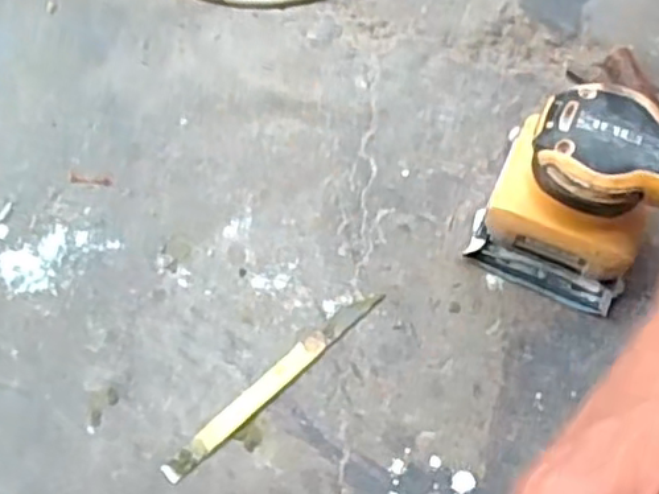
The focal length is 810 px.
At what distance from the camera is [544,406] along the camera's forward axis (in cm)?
52.2

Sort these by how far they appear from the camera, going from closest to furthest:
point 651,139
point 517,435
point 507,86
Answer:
point 651,139 → point 517,435 → point 507,86

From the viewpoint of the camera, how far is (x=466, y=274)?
0.557 meters

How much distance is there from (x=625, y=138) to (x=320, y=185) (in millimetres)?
222

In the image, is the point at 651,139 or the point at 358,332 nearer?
the point at 651,139

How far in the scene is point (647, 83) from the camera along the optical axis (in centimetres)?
59.0

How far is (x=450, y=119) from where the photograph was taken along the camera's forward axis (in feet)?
1.966

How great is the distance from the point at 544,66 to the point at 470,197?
126 millimetres

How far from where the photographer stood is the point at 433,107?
1.980 ft

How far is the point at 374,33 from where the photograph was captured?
63.2cm

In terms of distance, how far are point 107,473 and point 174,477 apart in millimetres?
43

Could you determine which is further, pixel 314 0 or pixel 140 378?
pixel 314 0

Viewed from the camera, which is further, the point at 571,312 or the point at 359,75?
the point at 359,75

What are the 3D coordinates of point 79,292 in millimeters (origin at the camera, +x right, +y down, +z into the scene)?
(-172, 32, 563)

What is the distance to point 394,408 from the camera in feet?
1.728

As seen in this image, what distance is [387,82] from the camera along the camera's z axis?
61.4 cm

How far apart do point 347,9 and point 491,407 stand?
327mm

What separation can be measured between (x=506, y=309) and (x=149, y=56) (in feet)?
1.088

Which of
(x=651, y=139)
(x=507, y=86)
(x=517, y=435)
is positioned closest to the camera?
(x=651, y=139)

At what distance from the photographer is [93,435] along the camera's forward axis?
52.6 centimetres

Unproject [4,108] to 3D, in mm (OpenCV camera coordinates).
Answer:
(-244, -103, 616)

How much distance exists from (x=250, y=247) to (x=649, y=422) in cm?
37.8

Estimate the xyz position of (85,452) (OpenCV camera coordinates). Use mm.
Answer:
(-157, 132, 522)
